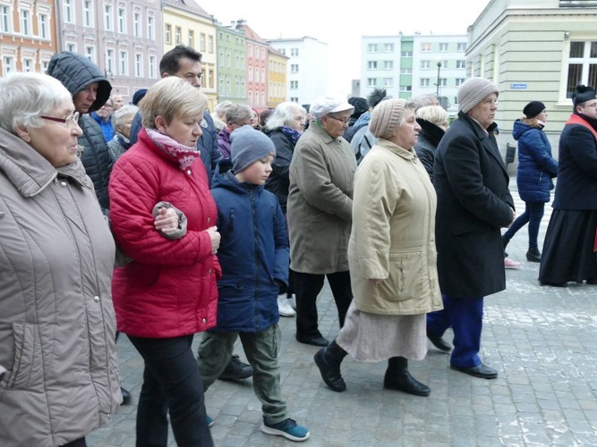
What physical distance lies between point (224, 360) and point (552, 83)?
20619 millimetres

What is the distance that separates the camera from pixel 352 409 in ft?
13.3

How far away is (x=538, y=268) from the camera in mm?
8139

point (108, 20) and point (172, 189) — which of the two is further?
point (108, 20)

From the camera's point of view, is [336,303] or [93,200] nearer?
[93,200]

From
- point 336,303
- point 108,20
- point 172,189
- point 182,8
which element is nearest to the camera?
point 172,189

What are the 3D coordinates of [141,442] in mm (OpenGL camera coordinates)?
(-756, -1057, -3133)

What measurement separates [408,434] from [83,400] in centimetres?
209

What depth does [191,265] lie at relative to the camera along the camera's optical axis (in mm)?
2882

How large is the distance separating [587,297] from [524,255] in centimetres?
220

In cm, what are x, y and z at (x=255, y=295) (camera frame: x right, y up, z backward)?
(-23, -39, -349)

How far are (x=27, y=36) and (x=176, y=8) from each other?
67.7 ft

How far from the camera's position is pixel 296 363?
4.89 m

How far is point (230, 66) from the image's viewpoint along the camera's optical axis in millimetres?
74172

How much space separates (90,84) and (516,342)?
12.8ft

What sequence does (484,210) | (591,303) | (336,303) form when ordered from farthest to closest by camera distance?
(591,303), (336,303), (484,210)

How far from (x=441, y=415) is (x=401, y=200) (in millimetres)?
1345

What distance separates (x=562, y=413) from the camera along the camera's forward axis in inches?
159

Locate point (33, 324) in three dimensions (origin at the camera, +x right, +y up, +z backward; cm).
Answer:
(-87, -33, -213)

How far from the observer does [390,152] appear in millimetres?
3993

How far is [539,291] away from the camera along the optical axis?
274 inches

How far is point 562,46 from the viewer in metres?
21.1

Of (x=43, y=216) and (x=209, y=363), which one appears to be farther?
(x=209, y=363)
